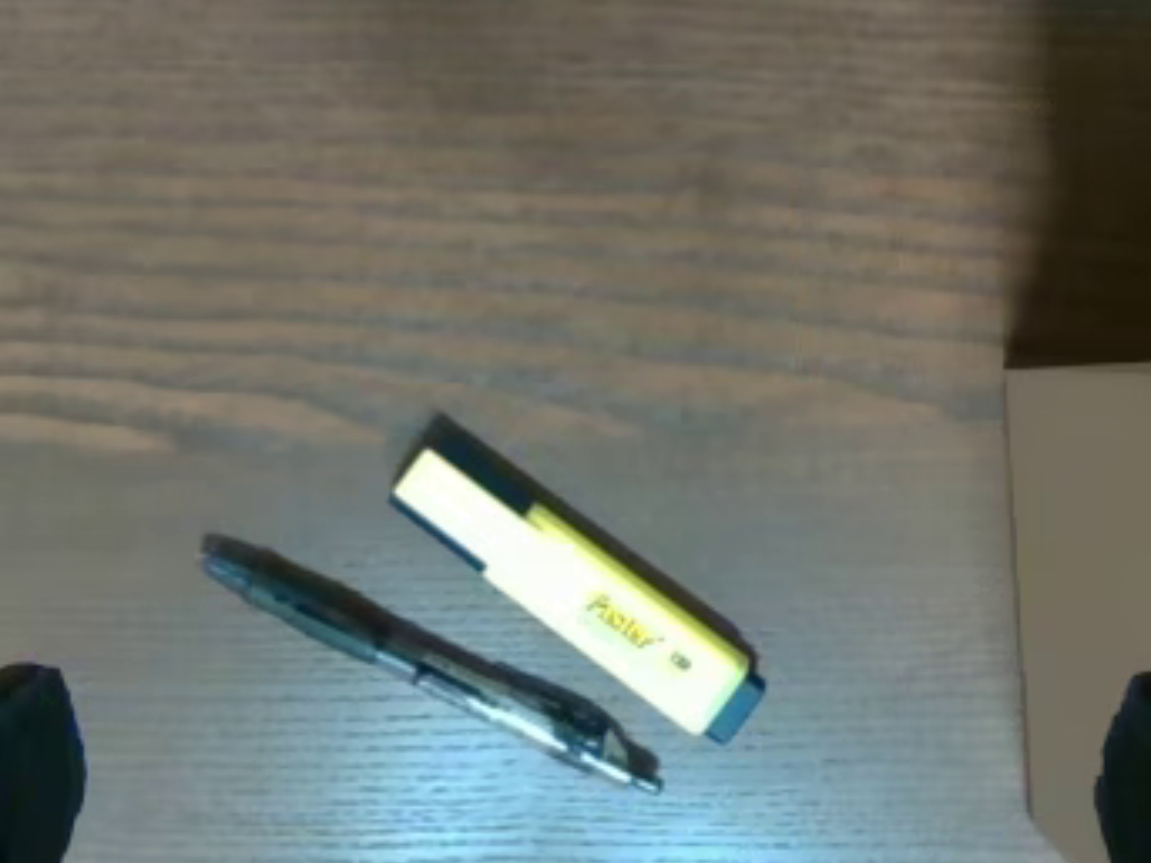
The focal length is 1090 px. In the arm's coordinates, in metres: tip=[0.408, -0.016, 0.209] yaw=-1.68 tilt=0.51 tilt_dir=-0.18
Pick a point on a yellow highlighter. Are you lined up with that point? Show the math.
Yellow highlighter: pixel (474, 498)
Where the gripper would land: (545, 502)
Error right in the image ≈ -0.019 m
Error up in the image ≈ 0.002 m
Image right, in the arm's axes = (cos(yaw), sin(yaw)) = (cos(-1.68), sin(-1.68)) = (-0.109, -0.994)
Image up, in the arm's axes = (-sin(yaw), cos(yaw)) = (0.994, -0.109)
Move = error right * image right + error up * image up = -0.019 * (-0.109, -0.994) + 0.002 * (0.994, -0.109) = (0.004, 0.019) m
Goal = tip + move = (0.408, -0.016) + (0.004, 0.019) = (0.412, 0.003) m
Distance to move = sqrt(0.004^2 + 0.019^2) = 0.019 m
Lined up (within 0.02 m)? 0.019 < 0.02, so yes
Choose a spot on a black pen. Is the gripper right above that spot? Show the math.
Black pen: pixel (323, 609)
Where the gripper would land: (545, 502)
Error right in the image ≈ -0.061 m
Error up in the image ≈ -0.030 m
Image right, in the arm's axes = (cos(yaw), sin(yaw)) = (cos(-1.68), sin(-1.68)) = (-0.109, -0.994)
Image up, in the arm's axes = (-sin(yaw), cos(yaw)) = (0.994, -0.109)
Move = error right * image right + error up * image up = -0.061 * (-0.109, -0.994) + (-0.030) * (0.994, -0.109) = (-0.023, 0.064) m
Goal = tip + move = (0.408, -0.016) + (-0.023, 0.064) = (0.385, 0.048) m
Distance to move = sqrt((-0.023)^2 + 0.064^2) = 0.068 m
Lined up (within 0.02 m)? 0.068 >= 0.02, so no
